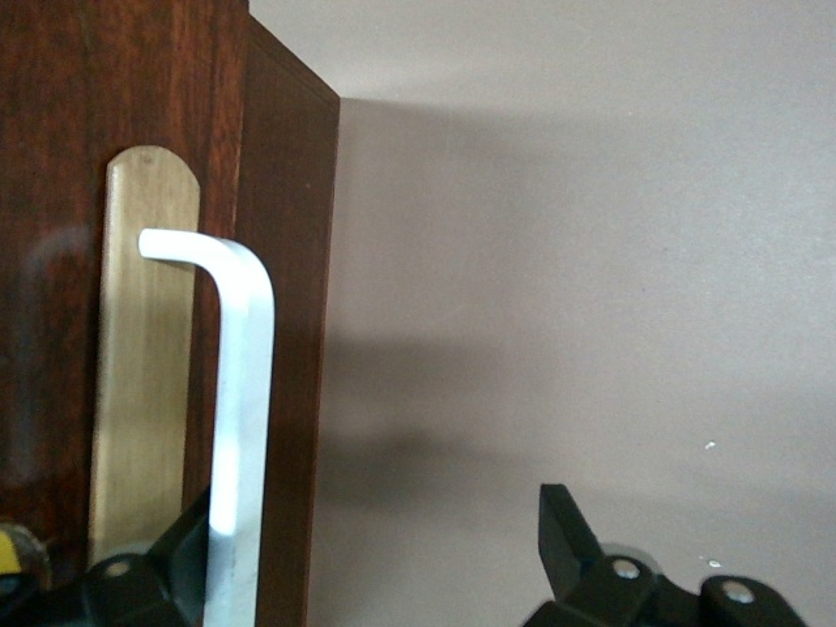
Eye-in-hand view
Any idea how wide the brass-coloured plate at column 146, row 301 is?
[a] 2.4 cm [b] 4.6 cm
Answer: a
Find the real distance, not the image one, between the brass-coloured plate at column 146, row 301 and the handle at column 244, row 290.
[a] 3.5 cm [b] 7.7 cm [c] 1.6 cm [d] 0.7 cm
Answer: a
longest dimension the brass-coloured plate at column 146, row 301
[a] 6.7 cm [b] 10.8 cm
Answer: b
